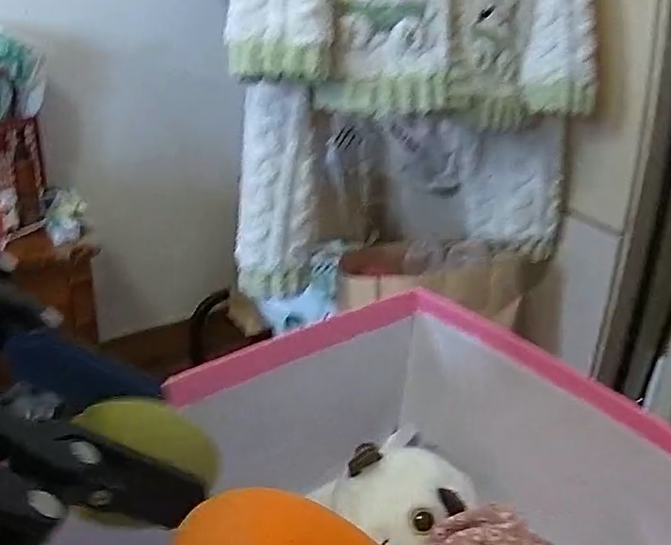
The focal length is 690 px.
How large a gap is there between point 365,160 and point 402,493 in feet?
4.455

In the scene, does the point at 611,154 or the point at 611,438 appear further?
the point at 611,154

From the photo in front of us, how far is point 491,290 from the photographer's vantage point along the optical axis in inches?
46.31

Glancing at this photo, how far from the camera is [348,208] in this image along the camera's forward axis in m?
1.565

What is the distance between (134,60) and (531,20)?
793mm

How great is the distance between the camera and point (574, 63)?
0.994 meters

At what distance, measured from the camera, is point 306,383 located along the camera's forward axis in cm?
33.6

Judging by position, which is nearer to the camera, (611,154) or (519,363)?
(519,363)

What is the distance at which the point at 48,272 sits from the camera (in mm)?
1052

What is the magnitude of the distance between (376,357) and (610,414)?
0.414 feet

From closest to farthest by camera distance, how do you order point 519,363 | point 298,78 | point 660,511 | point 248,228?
point 660,511 < point 519,363 < point 298,78 < point 248,228

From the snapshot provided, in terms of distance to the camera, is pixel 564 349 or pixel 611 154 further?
pixel 564 349

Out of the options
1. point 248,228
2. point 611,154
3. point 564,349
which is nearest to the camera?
point 248,228

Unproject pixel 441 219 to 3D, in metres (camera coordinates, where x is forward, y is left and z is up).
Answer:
(1.469, -0.221, 0.116)

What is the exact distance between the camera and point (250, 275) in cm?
104.9

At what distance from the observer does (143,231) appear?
1.525 meters

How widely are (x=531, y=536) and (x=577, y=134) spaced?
41.00 inches

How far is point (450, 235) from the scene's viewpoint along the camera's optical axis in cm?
145.5

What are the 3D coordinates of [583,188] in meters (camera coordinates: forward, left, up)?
(1.190, -0.435, 0.163)

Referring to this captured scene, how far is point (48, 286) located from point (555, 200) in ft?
2.846

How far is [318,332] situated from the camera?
0.331 meters

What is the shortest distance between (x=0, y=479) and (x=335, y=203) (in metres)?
1.409

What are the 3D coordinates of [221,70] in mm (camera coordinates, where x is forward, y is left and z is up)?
(1494, 238, 452)
